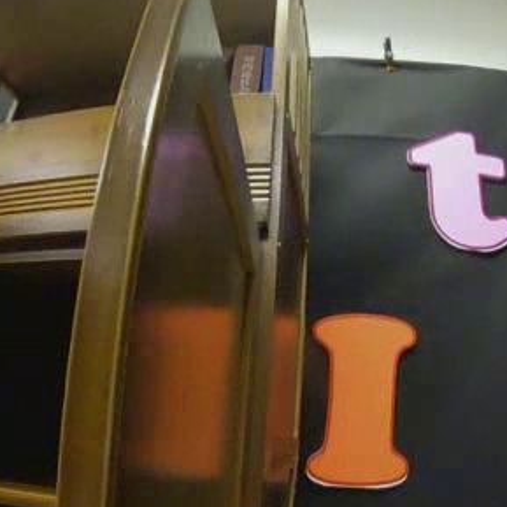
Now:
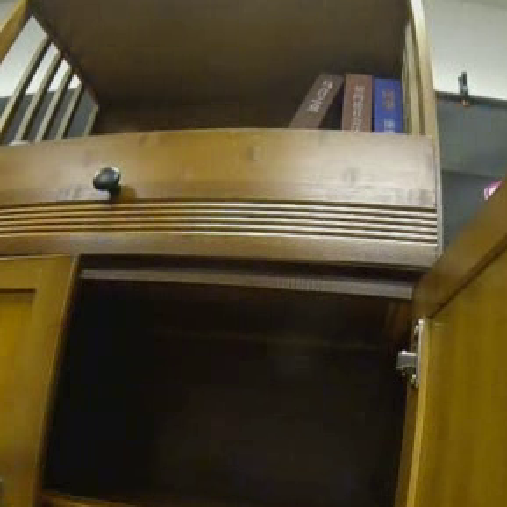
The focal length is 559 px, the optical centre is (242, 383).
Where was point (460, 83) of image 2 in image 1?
[384, 49]
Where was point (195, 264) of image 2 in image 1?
[41, 242]
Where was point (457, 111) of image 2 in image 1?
[378, 76]
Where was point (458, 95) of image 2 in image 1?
[382, 61]
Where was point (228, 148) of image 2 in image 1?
[82, 128]
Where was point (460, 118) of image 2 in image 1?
[383, 83]
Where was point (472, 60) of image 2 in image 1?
[403, 27]
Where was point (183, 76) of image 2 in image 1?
[90, 64]
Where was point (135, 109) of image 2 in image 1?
[51, 101]
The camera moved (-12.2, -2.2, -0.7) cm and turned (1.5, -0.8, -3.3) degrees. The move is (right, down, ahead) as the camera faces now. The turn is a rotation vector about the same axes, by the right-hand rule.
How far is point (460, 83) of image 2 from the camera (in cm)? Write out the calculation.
In image 1: (384, 49)
Lens distortion: too large to triangulate
Estimated depth ≈ 105.2 cm
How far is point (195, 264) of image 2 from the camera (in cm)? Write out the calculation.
In image 1: (41, 242)
Lens distortion: too large to triangulate
Estimated depth ≈ 47.0 cm
